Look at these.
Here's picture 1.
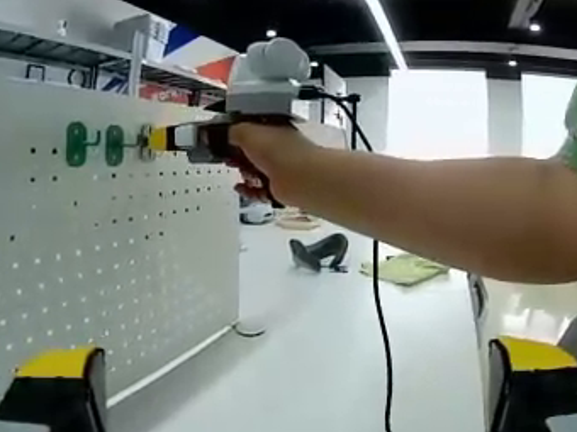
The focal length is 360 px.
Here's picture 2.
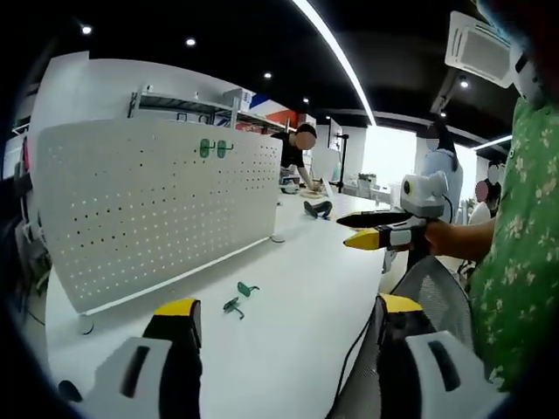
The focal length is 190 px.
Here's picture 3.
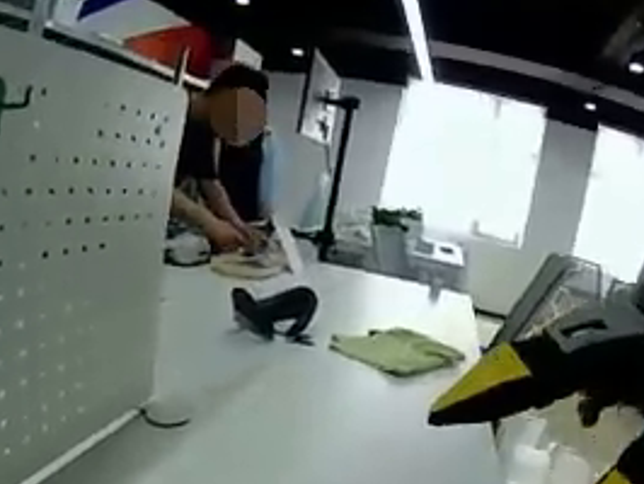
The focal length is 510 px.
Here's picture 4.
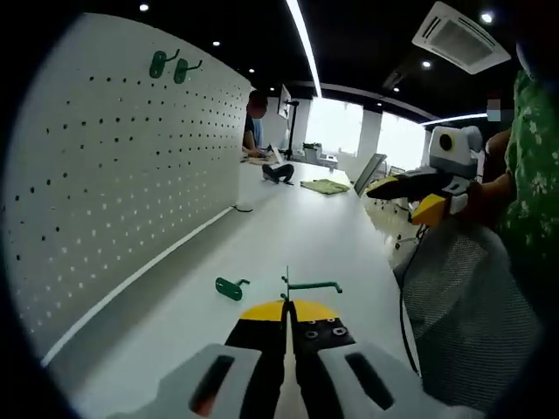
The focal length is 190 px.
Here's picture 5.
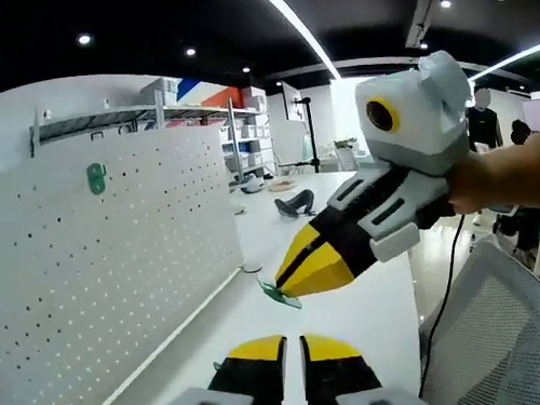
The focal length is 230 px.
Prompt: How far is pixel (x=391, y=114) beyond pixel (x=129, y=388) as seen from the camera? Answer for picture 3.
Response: Pixel (x=391, y=114) is farther by 5.33 m.

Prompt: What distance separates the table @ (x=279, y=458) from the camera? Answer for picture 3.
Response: 0.51 m, roughly.

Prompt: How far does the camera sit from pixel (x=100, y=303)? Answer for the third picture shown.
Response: Approximately 0.46 m.

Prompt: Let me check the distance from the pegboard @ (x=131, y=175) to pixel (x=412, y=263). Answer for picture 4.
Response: 0.50 m

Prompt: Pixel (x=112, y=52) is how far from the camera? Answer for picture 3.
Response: Maybe 3.05 m.

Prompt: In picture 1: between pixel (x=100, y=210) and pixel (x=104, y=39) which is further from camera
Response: Probably pixel (x=104, y=39).

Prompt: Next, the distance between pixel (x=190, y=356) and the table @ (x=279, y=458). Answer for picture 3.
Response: ~0.31 m

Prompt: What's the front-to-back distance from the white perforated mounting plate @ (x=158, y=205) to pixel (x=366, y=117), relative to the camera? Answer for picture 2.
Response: Around 4.65 m, I think.

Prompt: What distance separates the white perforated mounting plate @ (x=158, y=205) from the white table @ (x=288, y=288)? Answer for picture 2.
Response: approx 0.35 m

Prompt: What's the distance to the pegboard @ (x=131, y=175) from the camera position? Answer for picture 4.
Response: Roughly 0.18 m.

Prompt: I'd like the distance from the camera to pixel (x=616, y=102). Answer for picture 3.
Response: I'd estimate 5.20 m.

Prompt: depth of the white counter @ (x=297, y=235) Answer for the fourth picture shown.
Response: Roughly 0.43 m.

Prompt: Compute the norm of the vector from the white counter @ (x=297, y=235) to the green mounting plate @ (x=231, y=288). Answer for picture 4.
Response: Roughly 0.23 m in a straight line.

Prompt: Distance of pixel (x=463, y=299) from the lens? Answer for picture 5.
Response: About 0.21 m from the camera.

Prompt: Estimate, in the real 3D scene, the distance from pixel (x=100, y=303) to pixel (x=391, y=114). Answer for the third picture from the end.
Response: The distance is about 5.72 m.

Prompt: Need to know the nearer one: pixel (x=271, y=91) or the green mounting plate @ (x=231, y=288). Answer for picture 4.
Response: the green mounting plate @ (x=231, y=288)

